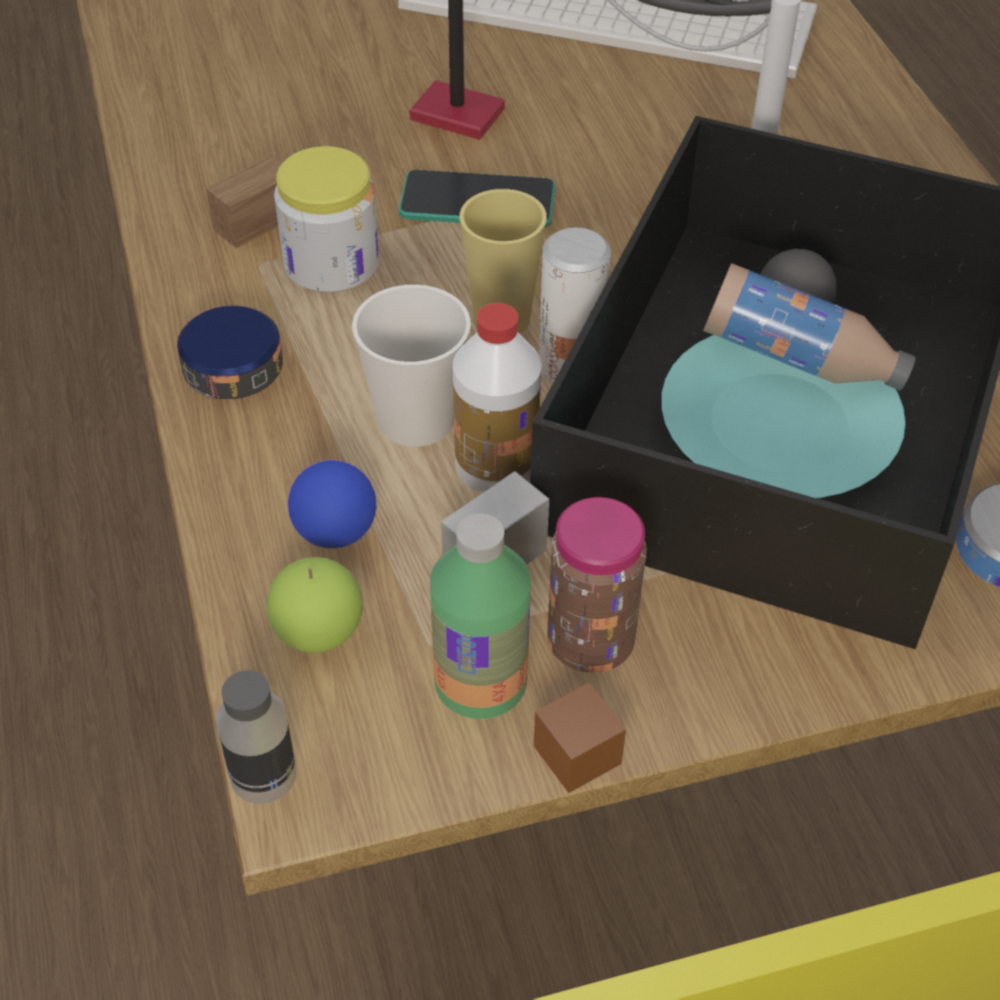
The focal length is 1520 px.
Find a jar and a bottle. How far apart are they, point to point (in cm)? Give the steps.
Jar: pixel (595, 584), depth ≈ 100.0 cm
Bottle: pixel (480, 621), depth ≈ 97.1 cm
Offset across the image ≈ 7.9 cm
Depth offset = 100.0 - 97.1 = 2.9 cm
Total distance = sqrt(offset across the image^2 + depth offset^2) = sqrt(7.9^2 + 2.9^2) = 8.4 cm
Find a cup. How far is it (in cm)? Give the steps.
Position in the image: (411, 336)
Opposite edges: (411, 285), (411, 446)
Size in the image = 446 - 285 = 161 px
True size ≈ 12.8 cm
Depth = focal length * true size / size in the image = 1520 * 12.8 / 161 = 120.8 cm
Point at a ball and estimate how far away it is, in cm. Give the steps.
Position in the image: (332, 504)
Opposite edges: (292, 524), (371, 484)
Size in the image = sqrt((371 - 292)^2 + (524 - 484)^2) = 89 px
True size ≈ 6.5 cm
Depth = focal length * true size / size in the image = 1520 * 6.5 / 89 = 111.0 cm
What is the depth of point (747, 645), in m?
1.100
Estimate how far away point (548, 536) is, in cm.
116.6
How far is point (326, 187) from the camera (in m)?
1.283
